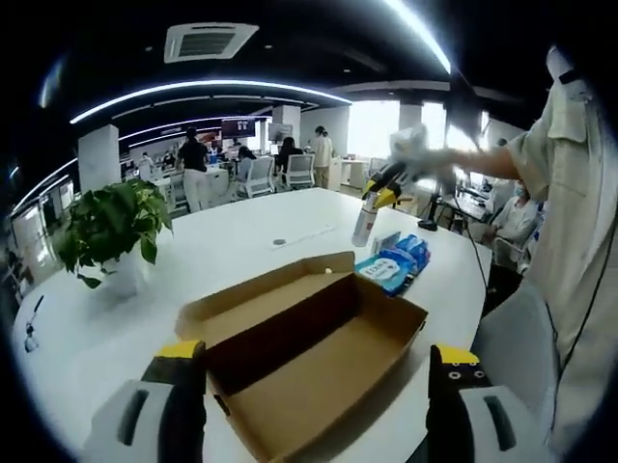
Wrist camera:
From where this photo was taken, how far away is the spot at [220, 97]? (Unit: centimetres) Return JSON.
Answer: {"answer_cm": 346.1}
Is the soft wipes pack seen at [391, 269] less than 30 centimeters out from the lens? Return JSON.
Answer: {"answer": false}
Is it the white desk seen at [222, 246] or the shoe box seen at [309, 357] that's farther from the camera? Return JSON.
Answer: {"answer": "white desk"}
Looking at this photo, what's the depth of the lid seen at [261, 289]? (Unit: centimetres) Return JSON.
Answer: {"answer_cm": 40.9}
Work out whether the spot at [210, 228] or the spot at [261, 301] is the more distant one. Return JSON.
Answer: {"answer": "spot at [210, 228]"}
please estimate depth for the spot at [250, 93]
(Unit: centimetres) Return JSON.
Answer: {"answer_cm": 367.3}
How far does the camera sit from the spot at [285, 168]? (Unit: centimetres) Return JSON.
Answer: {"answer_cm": 307.9}
